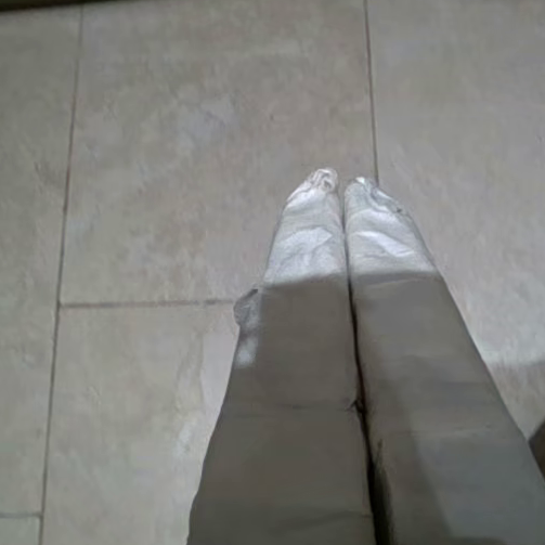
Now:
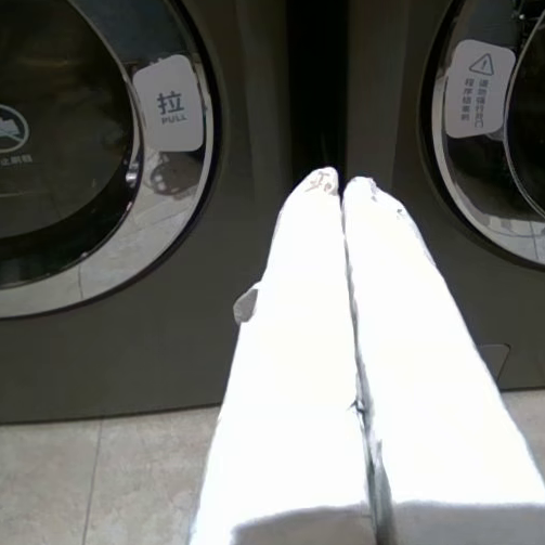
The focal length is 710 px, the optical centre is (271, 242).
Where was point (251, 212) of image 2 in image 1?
out of view
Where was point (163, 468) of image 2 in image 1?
[162, 60]
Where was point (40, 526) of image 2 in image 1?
[18, 127]
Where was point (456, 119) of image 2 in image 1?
out of view
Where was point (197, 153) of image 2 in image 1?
out of view
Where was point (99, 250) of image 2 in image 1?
out of view
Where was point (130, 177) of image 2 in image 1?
out of view
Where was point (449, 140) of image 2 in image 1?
out of view
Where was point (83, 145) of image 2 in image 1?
out of view
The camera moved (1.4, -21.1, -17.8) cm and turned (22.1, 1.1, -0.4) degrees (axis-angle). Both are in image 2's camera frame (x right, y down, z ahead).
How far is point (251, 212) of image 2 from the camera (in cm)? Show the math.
Same point in image 1: out of view, so can't triangulate
Depth ~ 75.1 cm
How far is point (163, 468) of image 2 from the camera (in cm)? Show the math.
Same point in image 1: (162, 60)
Lens distortion: small
Without the rotation = (162, 60) rotated by (-22.1, -1.1, 0.4) degrees = (151, 337)
Shift in y = 337 - 468 = -131 px
Pixels from centre = 337 - 242 = 95 px
Depth = (focal length * move down - pixels from centre * move ahead) / shift = (710 * (-21.1) - 95 * (-17.8)) / (-131) = (-14981 - (-1691)) / (-131) = -13290 / (-131) = 101.5 cm
